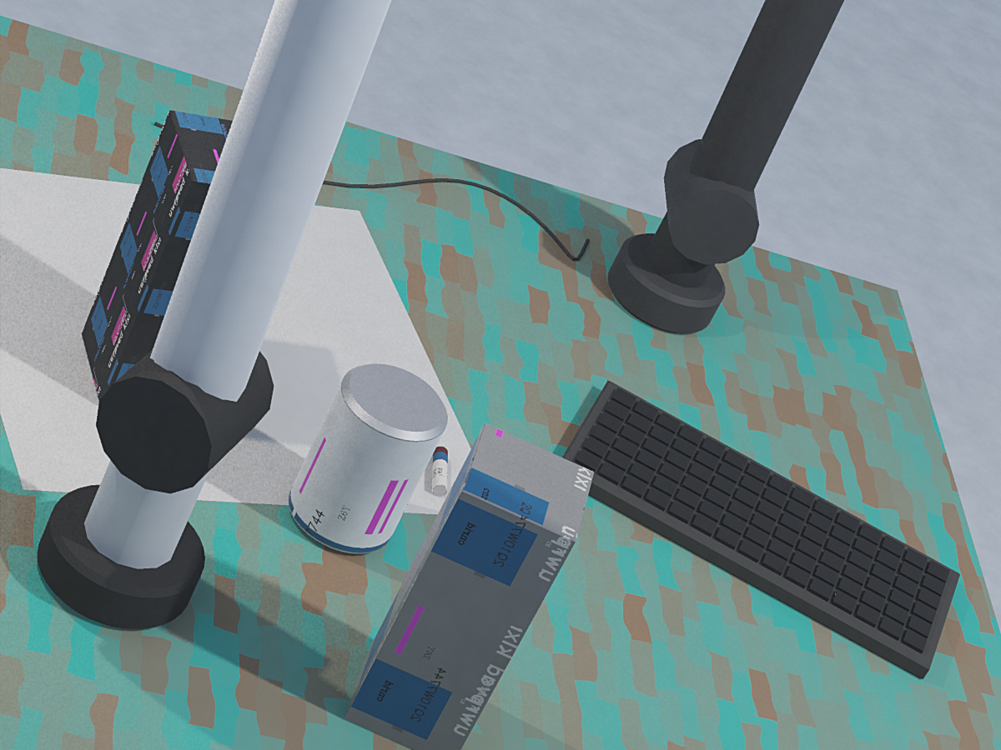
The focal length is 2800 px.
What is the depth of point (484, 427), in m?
1.675
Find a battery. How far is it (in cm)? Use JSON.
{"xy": [440, 471], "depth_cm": 194.3}
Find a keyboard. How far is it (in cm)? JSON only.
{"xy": [764, 528], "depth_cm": 203.2}
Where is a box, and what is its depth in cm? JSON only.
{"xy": [470, 592], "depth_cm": 165.7}
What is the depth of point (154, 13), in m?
4.094
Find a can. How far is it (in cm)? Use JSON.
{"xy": [367, 458], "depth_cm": 179.9}
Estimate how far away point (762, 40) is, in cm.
209.2
